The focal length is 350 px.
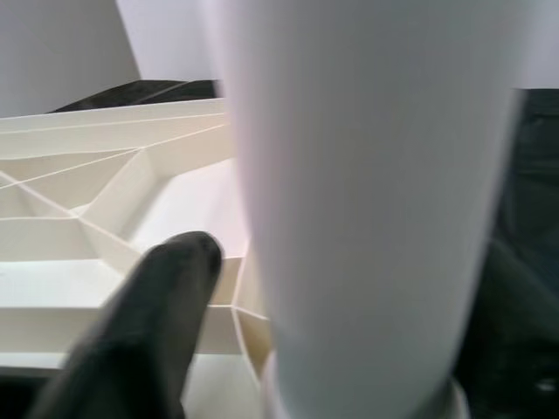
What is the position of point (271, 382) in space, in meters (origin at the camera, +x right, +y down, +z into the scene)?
(-0.002, 0.035, 0.071)

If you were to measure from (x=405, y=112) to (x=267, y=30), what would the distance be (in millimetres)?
20

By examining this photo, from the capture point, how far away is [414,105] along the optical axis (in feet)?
0.15

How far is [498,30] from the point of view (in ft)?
0.14

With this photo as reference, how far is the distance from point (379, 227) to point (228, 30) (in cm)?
3.5

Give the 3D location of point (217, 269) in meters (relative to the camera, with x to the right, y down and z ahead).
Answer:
(-0.016, 0.016, 0.088)

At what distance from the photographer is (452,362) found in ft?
0.20

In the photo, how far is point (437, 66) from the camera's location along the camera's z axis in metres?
0.04

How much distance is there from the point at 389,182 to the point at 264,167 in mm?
18

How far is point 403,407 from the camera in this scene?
61 millimetres

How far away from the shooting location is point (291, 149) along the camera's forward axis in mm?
49

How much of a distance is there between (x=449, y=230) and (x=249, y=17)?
43mm

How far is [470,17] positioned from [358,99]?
0.050 ft

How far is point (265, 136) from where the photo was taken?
5.0cm

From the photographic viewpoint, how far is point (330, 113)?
4.6 cm

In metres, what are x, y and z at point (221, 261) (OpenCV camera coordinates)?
(-0.015, 0.015, 0.092)

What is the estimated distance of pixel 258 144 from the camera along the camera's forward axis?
0.05 meters

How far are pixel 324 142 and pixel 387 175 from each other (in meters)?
0.01
